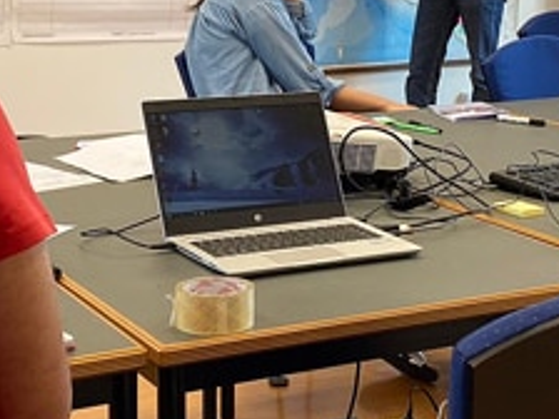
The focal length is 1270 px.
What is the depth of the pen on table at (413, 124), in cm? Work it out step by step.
Edge pixels: (376, 119), (441, 133)
Real size ~ 16.4 cm
Apparent size = sqrt((441 - 376)**2 + (133 - 119)**2) = 66 px
Depth = focal length * real size / apparent size = 1270 * 16.4 / 66 = 315.6 cm
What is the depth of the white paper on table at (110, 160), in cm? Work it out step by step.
Edge pixels: (56, 160), (149, 147)
Real size ~ 20.8 cm
Apparent size = sqrt((149 - 56)**2 + (160 - 147)**2) = 94 px
Depth = focal length * real size / apparent size = 1270 * 20.8 / 94 = 281.0 cm
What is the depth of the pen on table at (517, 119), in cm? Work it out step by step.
Edge pixels: (495, 115), (546, 124)
Real size ~ 13.3 cm
Apparent size = sqrt((546 - 495)**2 + (124 - 115)**2) = 52 px
Depth = focal length * real size / apparent size = 1270 * 13.3 / 52 = 324.8 cm
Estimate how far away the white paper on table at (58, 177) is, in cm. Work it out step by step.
Edge pixels: (25, 164), (101, 182)
Real size ~ 16.2 cm
Apparent size = sqrt((101 - 25)**2 + (182 - 164)**2) = 78 px
Depth = focal length * real size / apparent size = 1270 * 16.2 / 78 = 263.8 cm
